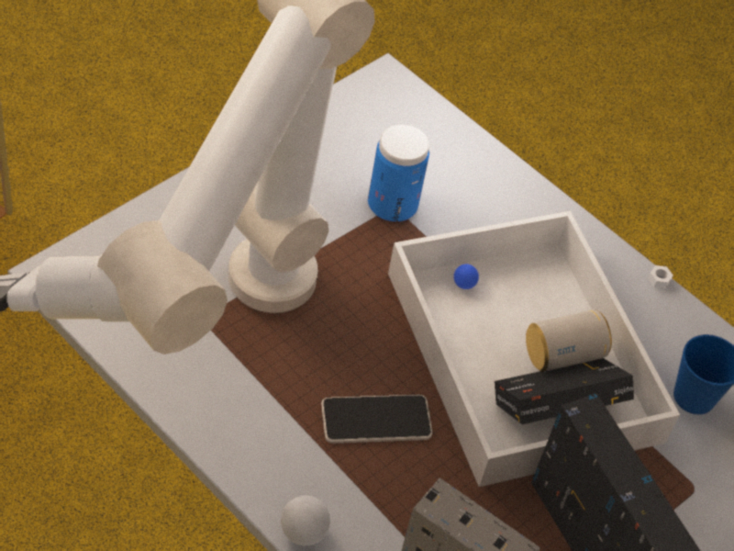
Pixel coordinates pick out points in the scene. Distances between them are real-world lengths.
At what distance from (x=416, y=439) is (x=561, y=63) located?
218.9cm

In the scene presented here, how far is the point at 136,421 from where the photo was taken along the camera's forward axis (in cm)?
315.5

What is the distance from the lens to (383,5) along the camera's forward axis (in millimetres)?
4124

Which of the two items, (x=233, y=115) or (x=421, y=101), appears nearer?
(x=233, y=115)

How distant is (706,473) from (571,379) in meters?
0.242

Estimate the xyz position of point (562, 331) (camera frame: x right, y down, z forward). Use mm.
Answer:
(288, 82, 2125)

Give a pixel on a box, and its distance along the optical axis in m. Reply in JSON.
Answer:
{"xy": [561, 388], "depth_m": 2.074}

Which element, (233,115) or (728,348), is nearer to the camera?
(233,115)

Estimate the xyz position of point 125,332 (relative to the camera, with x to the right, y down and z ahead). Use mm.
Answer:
(-360, 85, 2151)

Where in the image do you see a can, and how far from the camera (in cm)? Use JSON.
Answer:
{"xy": [568, 340], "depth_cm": 212.2}

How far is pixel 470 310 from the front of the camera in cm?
224.9

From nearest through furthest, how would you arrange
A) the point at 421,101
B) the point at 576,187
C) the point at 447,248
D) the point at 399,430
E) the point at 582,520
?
the point at 582,520, the point at 399,430, the point at 447,248, the point at 421,101, the point at 576,187

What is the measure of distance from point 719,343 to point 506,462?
392mm

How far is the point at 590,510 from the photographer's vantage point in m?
1.920

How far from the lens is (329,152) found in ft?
7.984

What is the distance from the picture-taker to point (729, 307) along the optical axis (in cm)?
356.1

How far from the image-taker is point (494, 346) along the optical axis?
221.0 centimetres

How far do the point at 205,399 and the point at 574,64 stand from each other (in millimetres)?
2267

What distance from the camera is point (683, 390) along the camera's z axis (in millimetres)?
2150
